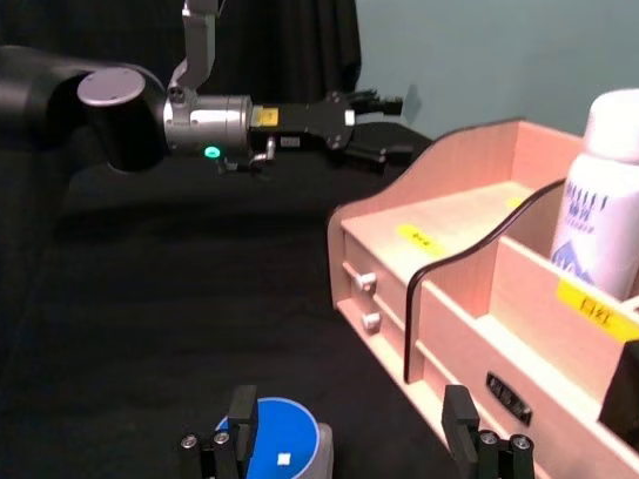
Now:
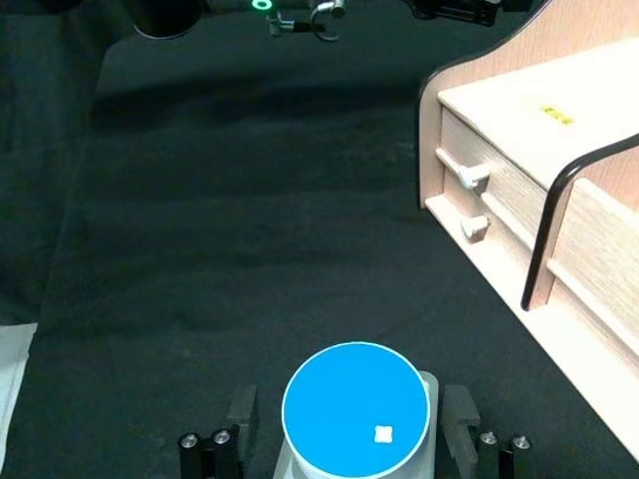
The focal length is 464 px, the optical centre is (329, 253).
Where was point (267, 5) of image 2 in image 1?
[216, 154]
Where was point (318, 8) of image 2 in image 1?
[255, 158]
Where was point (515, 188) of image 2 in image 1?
[393, 291]
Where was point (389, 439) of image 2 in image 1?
[287, 462]
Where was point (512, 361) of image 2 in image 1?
[396, 422]
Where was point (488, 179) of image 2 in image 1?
[375, 283]
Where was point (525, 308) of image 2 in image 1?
[406, 381]
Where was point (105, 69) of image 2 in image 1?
[69, 191]
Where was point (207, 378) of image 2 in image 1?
[148, 447]
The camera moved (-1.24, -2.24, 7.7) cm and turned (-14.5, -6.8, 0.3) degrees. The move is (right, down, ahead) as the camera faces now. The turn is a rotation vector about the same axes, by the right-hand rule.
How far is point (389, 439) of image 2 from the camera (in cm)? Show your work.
Match in image 1: (287, 462)
Lens distortion: small
Without the rotation = (287, 462) rotated by (14.5, 6.8, -0.3) degrees = (344, 332)
Parallax in y = 332 - 439 = -107 px
Pixels from centre = 332 - 253 = 79 px
Depth = (focal length * move down - pixels from centre * move ahead) / parallax = (464 * (-2.24) - 79 * 7.7) / (-107) = (-1039.36 - 608.3) / (-107) = -1647.66 / (-107) = 15.4 cm
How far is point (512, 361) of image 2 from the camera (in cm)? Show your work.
Match in image 1: (396, 422)
Lens distortion: small
Without the rotation = (396, 422) rotated by (14.5, 6.8, -0.3) degrees = (449, 300)
Parallax in x = 449 - 512 = -63 px
Pixels from centre = 449 - 329 = 120 px
Depth = (focal length * move right - pixels from centre * move ahead) / parallax = (464 * (-1.24) - 120 * 7.7) / (-63) = (-575.36 - 924) / (-63) = -1499.36 / (-63) = 23.8 cm
